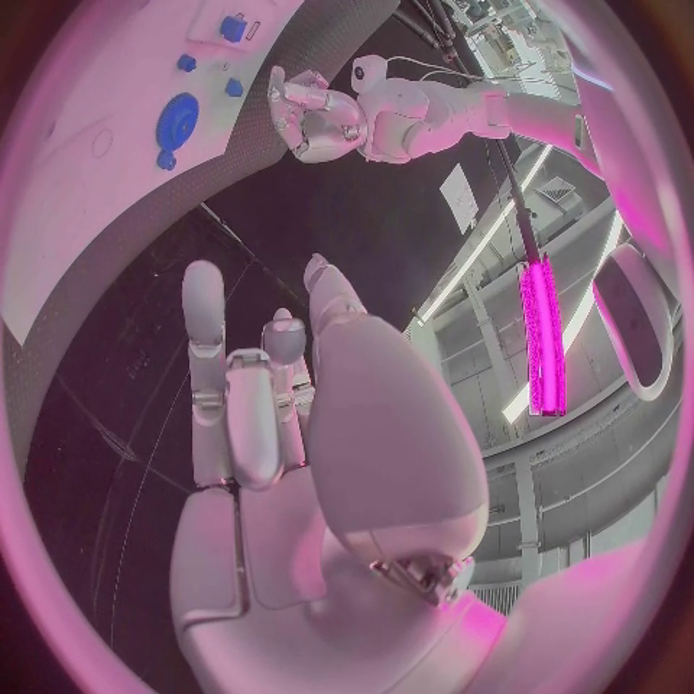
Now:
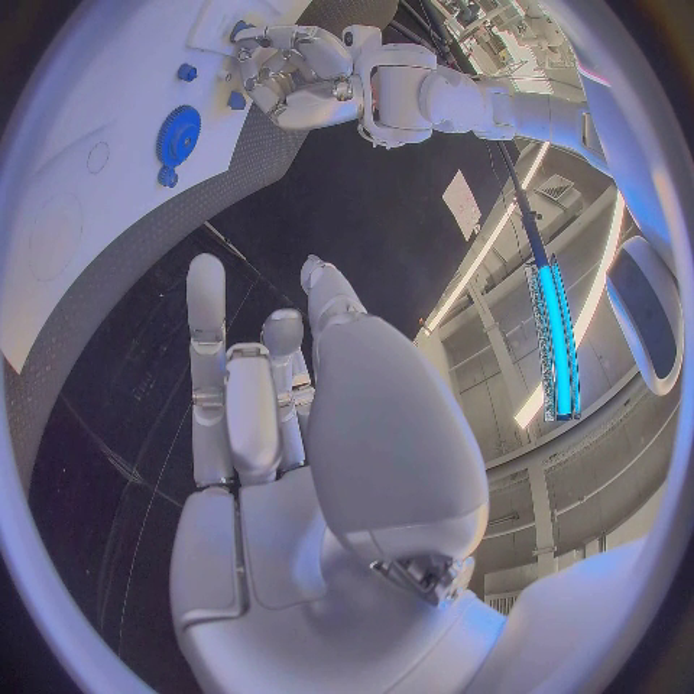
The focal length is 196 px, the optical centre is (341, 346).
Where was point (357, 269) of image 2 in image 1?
[352, 256]
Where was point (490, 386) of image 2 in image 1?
[481, 380]
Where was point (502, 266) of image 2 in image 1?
[499, 263]
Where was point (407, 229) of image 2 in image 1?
[402, 218]
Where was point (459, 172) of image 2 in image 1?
[457, 166]
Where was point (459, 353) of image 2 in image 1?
[451, 345]
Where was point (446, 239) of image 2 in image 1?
[442, 231]
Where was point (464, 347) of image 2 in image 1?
[457, 340]
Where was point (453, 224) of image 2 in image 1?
[450, 217]
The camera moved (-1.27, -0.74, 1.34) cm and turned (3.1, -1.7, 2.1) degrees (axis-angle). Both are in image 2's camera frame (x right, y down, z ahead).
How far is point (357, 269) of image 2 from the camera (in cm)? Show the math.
Same point in image 1: (352, 256)
Lens distortion: too large to triangulate
Estimated depth ≈ 101.6 cm
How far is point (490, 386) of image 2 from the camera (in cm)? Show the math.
Same point in image 1: (481, 380)
Lens distortion: too large to triangulate
Estimated depth ≈ 222.4 cm
